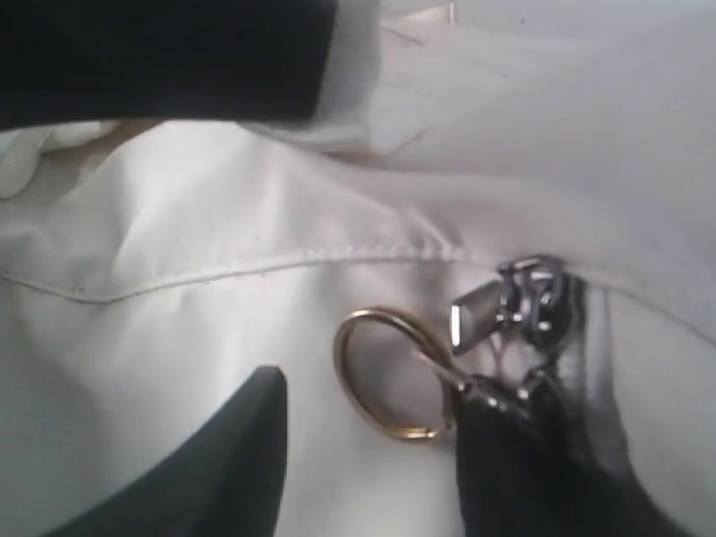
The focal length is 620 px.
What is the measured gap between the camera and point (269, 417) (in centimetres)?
10.0

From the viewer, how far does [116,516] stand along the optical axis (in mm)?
70

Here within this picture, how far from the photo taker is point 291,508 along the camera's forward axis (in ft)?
0.465

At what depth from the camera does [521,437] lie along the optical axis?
0.093 meters

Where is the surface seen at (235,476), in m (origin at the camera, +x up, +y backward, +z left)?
(-0.027, -0.083, 0.016)

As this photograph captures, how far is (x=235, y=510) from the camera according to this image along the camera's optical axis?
0.270ft

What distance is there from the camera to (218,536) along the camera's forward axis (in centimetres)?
7.4

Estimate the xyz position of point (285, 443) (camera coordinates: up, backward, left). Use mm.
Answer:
(-32, -116, 13)

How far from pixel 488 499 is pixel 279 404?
37 millimetres

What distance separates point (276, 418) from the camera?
0.345ft

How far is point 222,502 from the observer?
7.6 cm

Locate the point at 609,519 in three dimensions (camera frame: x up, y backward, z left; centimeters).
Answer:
(-2.9, -7.3, -2.9)

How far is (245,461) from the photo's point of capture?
0.287ft
